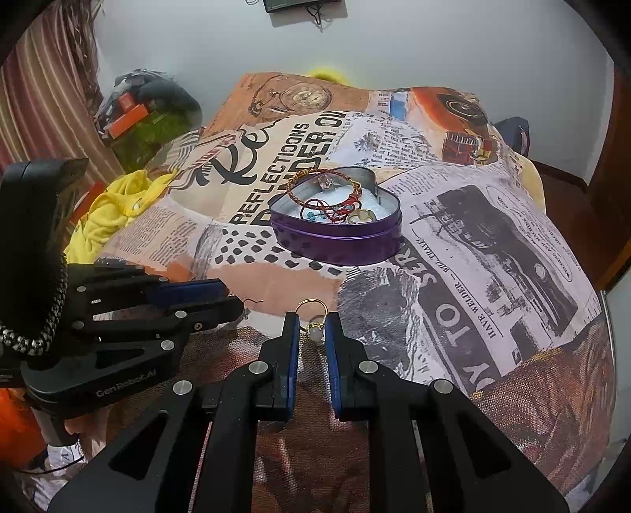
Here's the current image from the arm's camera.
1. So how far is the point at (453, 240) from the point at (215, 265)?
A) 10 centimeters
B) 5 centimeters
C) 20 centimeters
C) 20 centimeters
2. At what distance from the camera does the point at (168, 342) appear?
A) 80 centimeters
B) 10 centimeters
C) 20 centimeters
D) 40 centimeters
B) 10 centimeters
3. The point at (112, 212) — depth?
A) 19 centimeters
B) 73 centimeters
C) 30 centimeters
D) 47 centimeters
D) 47 centimeters
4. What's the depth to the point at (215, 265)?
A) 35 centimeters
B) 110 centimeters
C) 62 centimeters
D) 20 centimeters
D) 20 centimeters
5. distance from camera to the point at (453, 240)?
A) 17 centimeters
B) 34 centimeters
A) 17 centimeters
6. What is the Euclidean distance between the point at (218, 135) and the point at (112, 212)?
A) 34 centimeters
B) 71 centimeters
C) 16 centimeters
A) 34 centimeters
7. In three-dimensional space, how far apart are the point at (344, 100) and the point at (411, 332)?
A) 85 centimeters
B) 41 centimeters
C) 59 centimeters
C) 59 centimeters
